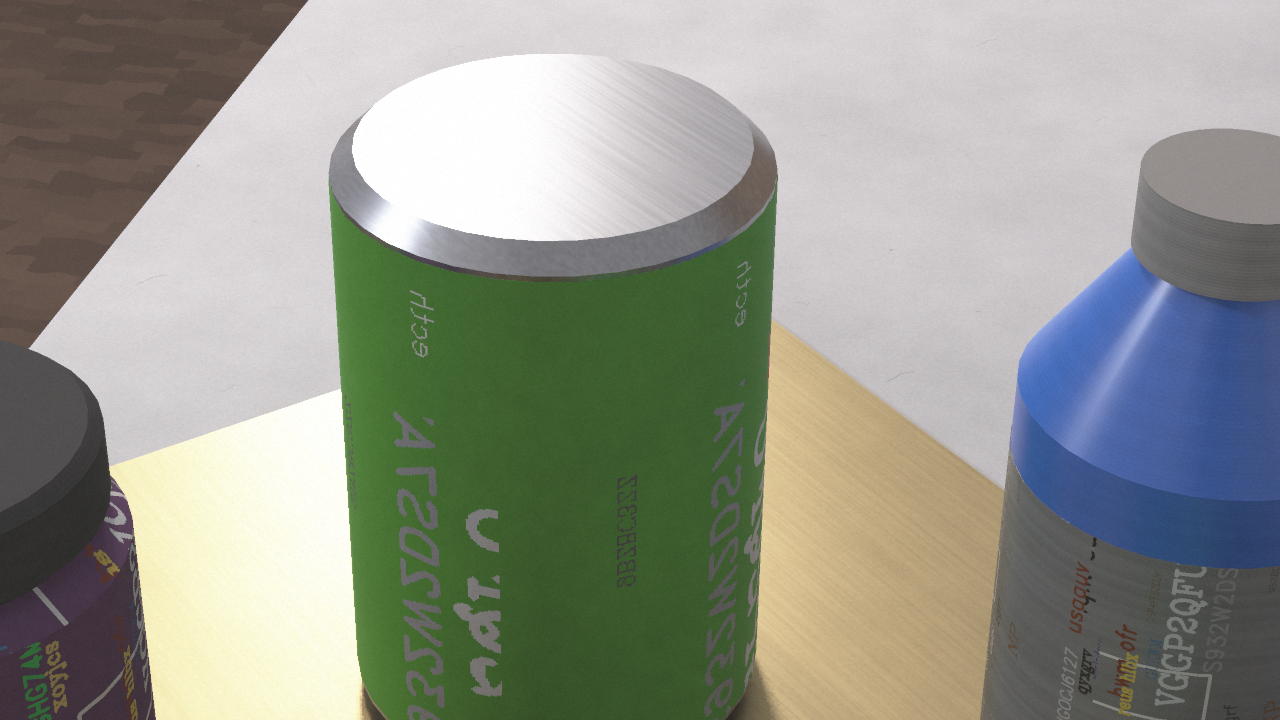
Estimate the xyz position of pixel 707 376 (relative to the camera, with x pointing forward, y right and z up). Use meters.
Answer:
(0.416, 0.011, -0.003)

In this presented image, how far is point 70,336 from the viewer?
0.582m

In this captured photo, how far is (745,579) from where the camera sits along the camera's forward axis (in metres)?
0.453

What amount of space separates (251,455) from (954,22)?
0.918ft

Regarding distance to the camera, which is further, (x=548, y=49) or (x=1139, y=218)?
(x=548, y=49)

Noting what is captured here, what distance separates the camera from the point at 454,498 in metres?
0.421

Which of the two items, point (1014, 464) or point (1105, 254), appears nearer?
point (1014, 464)

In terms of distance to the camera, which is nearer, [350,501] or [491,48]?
[350,501]

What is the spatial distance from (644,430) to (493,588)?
3.9cm

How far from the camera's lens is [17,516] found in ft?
1.149

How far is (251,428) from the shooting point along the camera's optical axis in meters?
0.547

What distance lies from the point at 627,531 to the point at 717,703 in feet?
0.167

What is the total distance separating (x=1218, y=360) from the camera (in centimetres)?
38.0

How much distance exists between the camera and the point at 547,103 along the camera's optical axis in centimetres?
43.5

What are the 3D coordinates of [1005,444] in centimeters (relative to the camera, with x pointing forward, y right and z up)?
(55.0, 7.8, -1.8)

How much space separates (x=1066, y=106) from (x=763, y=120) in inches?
3.22

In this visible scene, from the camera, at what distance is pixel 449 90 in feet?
1.439

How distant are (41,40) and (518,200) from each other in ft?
6.845

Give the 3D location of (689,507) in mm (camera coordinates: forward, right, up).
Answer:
(427, 8, -24)

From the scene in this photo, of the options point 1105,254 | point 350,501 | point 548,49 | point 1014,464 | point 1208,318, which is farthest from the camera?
point 548,49

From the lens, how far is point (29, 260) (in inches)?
81.16

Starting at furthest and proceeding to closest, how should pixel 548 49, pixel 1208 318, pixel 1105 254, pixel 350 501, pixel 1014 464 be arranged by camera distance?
pixel 548 49 → pixel 1105 254 → pixel 350 501 → pixel 1014 464 → pixel 1208 318

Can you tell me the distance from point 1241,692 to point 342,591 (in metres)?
0.182
